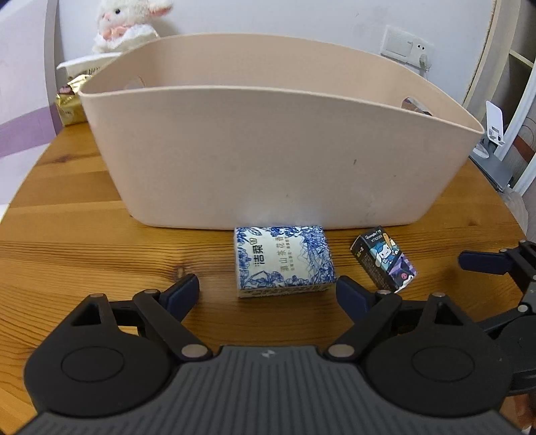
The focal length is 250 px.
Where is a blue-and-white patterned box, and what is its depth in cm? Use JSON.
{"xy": [284, 261], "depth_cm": 15.5}
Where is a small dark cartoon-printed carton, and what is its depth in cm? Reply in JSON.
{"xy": [385, 264], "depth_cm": 15.9}
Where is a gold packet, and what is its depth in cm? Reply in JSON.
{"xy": [72, 100], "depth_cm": 26.4}
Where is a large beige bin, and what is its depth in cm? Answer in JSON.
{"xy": [275, 147], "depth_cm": 12.0}
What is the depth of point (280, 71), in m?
0.26
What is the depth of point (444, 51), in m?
0.46
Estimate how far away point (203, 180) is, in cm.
13.7
